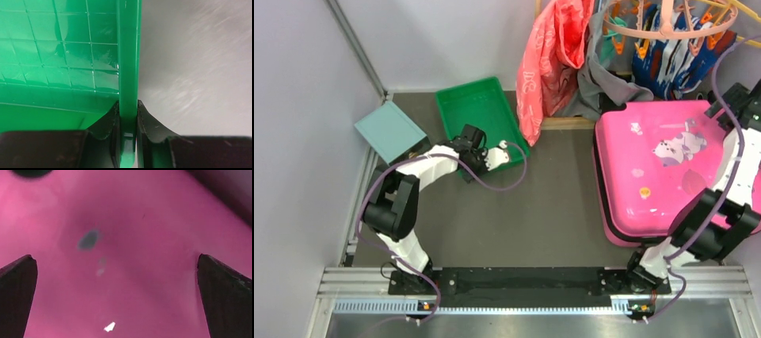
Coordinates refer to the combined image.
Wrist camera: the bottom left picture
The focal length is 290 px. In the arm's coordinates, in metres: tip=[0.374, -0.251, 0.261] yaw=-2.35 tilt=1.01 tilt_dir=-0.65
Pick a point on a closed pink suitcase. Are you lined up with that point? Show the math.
Closed pink suitcase: pixel (131, 227)
Going straight down, the gripper lands at: (126, 260)
Offset right in the image ≈ 0.004 m
Offset up in the image ≈ 0.020 m
Image right, in the arm's axes = (cos(yaw), sin(yaw)) = (cos(-2.35), sin(-2.35)) = (-0.703, -0.711)
Image up, in the arm's axes = (-sin(yaw), cos(yaw)) = (0.711, -0.703)
Move = offset right · image right + offset up · image up = 0.004 · (-0.703, -0.711) + 0.020 · (0.711, -0.703) = (0.011, -0.017) m
Target = tip + move = (0.374, -0.251) + (0.011, -0.017) = (0.385, -0.268) m
Distance to move = √(0.011² + (-0.017)²) = 0.02025 m
Lined up (within 0.02 m)? 0.02025 ≥ 0.02, so no
